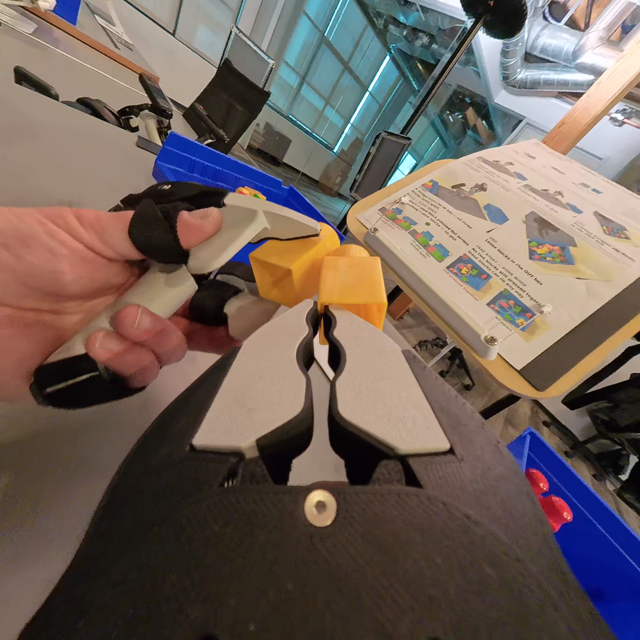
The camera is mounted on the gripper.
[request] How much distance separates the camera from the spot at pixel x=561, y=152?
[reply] 202.2 cm
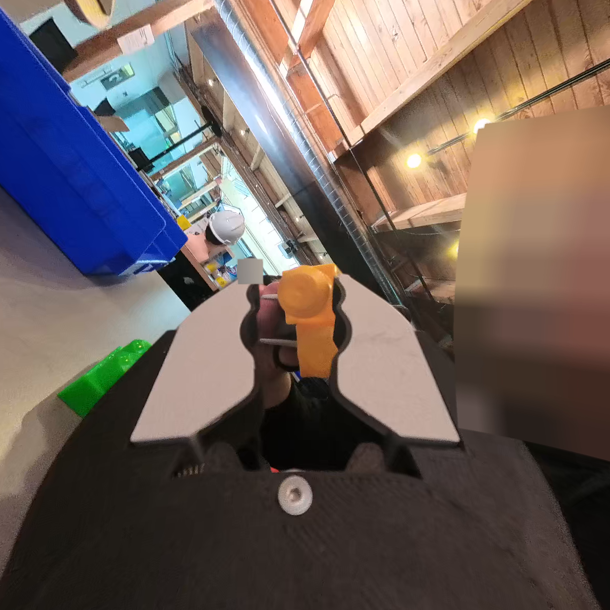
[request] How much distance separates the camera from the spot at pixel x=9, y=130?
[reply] 25.1 cm
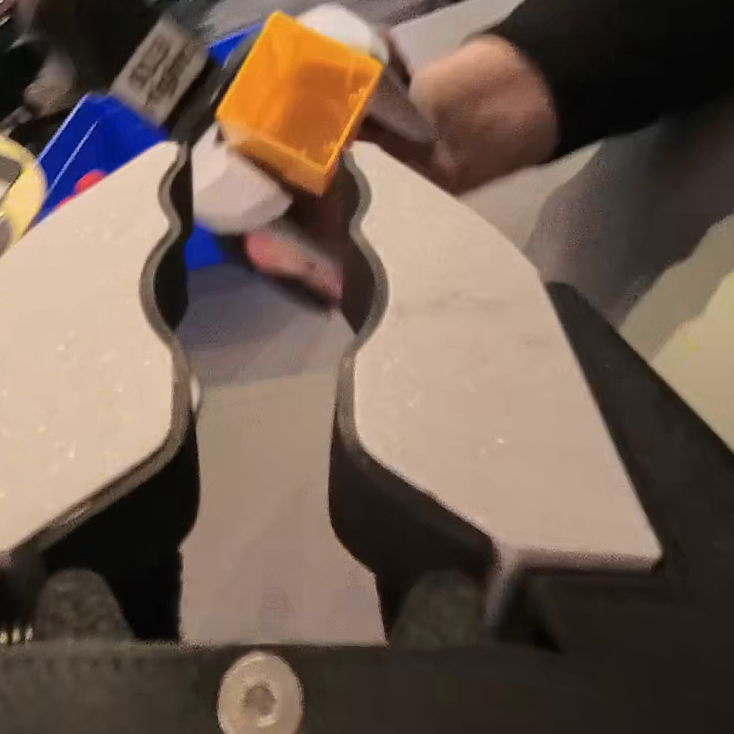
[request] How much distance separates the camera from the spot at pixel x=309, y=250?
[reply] 23.1 cm
